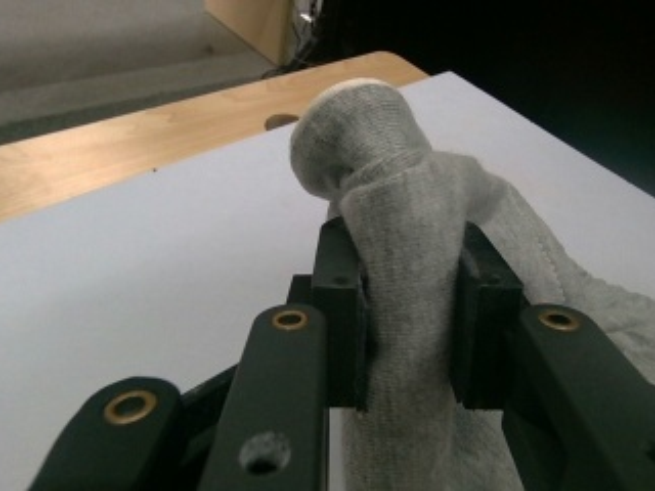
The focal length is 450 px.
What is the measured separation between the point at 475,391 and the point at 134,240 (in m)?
0.27

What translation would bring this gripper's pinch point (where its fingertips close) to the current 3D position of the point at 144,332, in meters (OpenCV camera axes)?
(-0.118, 0.047, 0.143)

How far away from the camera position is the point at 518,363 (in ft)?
0.24

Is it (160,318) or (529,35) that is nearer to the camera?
(160,318)

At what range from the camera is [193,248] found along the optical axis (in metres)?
0.30

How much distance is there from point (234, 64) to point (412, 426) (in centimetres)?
199.6

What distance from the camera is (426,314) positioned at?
0.282 ft

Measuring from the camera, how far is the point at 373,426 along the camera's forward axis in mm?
91

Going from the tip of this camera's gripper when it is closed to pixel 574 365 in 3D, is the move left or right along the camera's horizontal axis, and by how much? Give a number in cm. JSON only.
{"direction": "right", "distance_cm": 1.9}

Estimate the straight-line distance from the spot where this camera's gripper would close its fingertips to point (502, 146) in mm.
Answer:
401

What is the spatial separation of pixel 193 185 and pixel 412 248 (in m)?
0.28

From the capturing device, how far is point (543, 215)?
0.39m

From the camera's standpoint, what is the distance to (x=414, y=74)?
579 mm

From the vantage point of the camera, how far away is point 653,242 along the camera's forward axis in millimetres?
395

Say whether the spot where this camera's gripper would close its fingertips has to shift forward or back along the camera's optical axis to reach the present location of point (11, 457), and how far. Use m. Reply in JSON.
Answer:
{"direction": "forward", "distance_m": 0.092}

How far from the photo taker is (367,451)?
0.09 meters

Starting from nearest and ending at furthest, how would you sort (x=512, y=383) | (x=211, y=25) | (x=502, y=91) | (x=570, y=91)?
(x=512, y=383) → (x=570, y=91) → (x=502, y=91) → (x=211, y=25)

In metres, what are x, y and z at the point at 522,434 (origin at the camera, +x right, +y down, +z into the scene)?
(0.032, 0.031, 0.070)

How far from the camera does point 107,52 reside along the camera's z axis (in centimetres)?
176.0

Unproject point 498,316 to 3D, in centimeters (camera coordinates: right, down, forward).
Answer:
(3.0, 1.3, 7.8)

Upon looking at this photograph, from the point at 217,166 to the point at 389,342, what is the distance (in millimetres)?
297

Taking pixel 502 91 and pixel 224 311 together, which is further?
pixel 502 91

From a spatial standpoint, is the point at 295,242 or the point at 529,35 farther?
the point at 529,35

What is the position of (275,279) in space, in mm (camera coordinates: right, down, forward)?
(-34, 22, 294)

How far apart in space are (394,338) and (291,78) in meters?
0.48

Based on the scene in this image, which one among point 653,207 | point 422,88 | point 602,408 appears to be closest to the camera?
point 602,408

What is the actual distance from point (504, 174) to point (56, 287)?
1.238 ft
